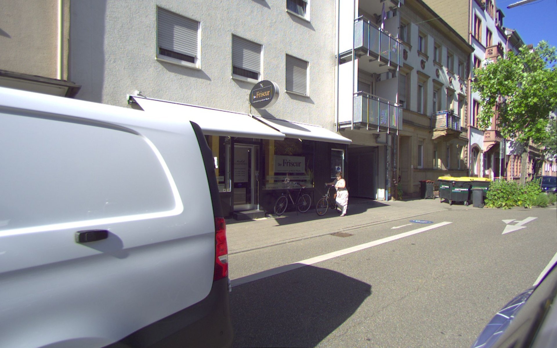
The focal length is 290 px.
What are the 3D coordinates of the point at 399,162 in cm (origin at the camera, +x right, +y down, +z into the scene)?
(673, -42, 1548)

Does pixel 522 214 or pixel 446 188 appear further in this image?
pixel 446 188

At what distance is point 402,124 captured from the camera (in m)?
13.0

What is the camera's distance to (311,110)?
36.4ft

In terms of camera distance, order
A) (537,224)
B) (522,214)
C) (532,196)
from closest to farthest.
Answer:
1. (537,224)
2. (522,214)
3. (532,196)

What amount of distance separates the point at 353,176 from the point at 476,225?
26.2 ft

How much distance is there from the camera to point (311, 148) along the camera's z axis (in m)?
11.5

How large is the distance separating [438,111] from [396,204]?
9911 mm

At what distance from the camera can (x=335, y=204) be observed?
10.4m

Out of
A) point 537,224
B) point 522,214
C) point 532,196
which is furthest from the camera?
point 532,196

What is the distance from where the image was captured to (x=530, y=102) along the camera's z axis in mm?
14395

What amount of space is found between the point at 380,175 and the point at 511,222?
6408mm

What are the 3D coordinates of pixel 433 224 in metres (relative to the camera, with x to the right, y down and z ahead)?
(4.83, 1.57, 8.75)

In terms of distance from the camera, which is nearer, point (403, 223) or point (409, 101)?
point (403, 223)

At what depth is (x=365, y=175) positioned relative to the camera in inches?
617

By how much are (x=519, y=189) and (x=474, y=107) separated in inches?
491

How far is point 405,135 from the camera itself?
16898 millimetres

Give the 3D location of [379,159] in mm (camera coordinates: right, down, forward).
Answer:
(5432, -537, 15015)

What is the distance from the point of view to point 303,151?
36.6 feet

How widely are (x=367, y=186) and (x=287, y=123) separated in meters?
7.93

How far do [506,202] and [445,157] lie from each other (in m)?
6.70

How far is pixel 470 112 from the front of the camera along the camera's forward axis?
22.8m

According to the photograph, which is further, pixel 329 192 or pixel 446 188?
pixel 446 188
